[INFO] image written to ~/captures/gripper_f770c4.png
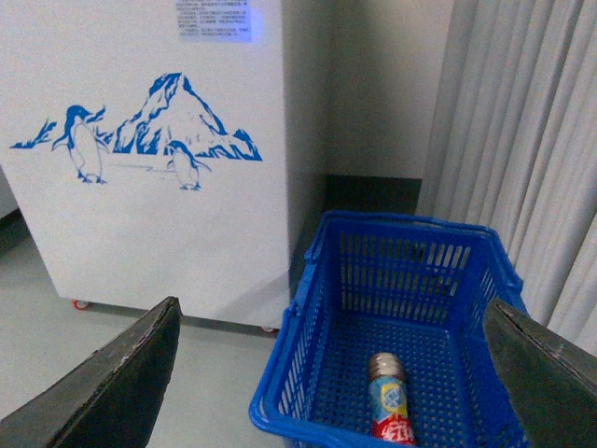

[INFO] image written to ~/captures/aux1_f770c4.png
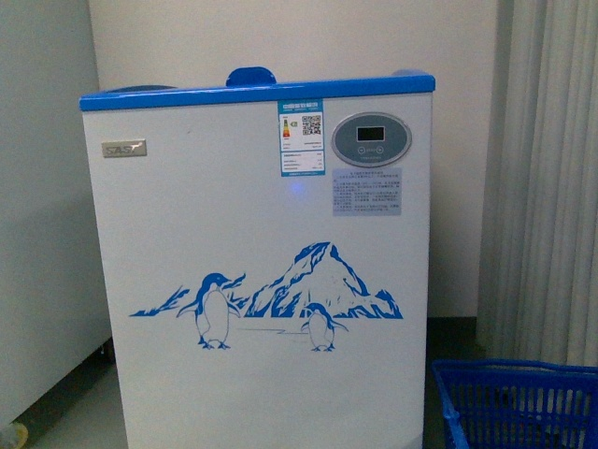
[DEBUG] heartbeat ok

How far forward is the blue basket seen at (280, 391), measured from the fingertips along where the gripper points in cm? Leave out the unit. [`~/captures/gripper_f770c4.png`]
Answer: 19.3
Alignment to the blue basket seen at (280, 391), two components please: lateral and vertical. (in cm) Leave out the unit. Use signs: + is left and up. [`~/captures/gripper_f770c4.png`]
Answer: 2.9, -29.8
